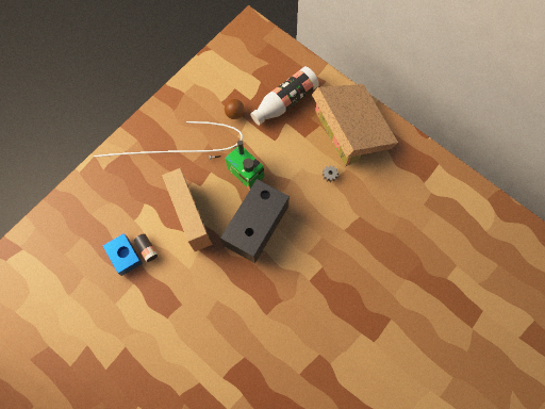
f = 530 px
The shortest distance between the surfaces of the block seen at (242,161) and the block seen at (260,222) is 1.1 centimeters.
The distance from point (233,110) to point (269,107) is 7.5 centimeters.
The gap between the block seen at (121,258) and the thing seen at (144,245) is 0.8 centimeters.
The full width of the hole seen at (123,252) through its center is 2.3 centimeters.
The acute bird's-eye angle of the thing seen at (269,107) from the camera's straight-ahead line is 52 degrees.
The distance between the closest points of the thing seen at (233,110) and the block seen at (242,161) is 7.7 centimeters.
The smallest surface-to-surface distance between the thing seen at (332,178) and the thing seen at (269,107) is 14.6 centimeters.
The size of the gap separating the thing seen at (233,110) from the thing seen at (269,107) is 1.6 centimeters.
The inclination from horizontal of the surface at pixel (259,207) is 0 degrees.
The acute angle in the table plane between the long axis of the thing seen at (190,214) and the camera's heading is 21 degrees.
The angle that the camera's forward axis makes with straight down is 18 degrees.
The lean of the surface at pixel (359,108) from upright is 59 degrees.
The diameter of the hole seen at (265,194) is 1.9 centimeters.
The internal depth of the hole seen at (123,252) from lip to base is 1.8 centimeters.
